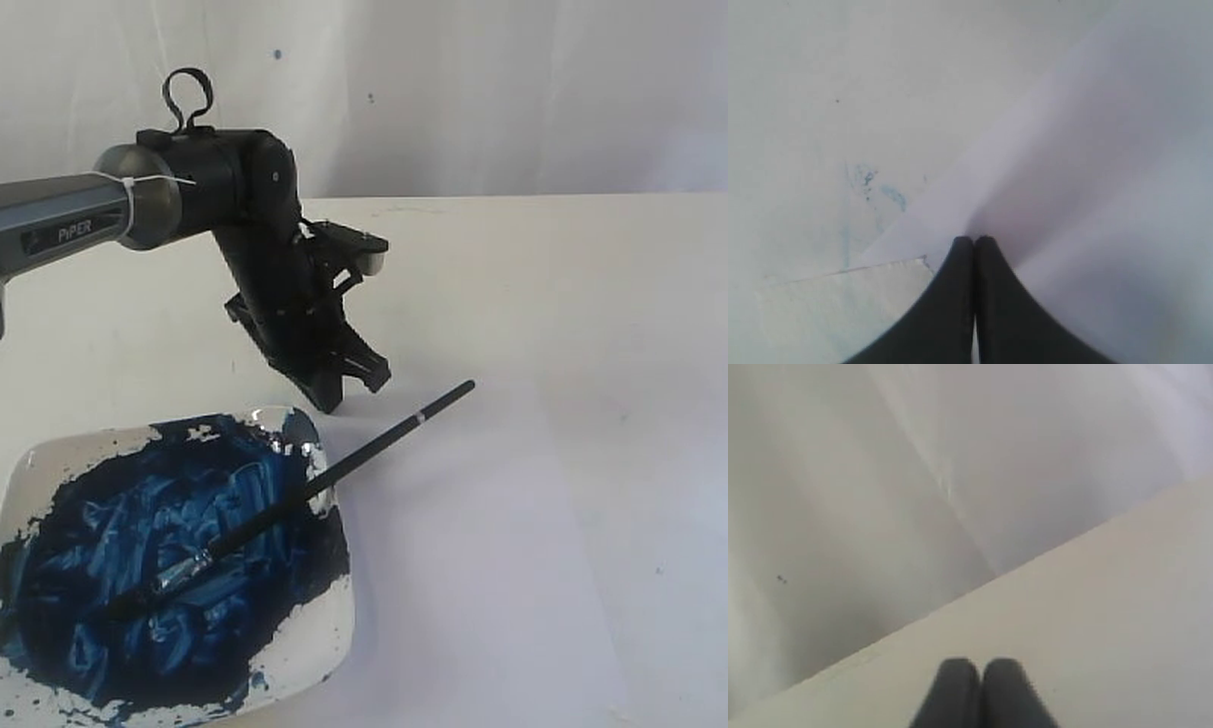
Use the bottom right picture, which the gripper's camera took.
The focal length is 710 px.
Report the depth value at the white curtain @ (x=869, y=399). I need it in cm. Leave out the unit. 77.4
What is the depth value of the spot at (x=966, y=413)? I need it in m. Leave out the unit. 0.784
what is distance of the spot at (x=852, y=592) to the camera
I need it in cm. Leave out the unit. 84.4
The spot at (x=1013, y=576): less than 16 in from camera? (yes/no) no
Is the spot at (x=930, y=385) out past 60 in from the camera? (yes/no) no
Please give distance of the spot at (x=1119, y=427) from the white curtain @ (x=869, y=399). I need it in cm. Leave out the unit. 28.0
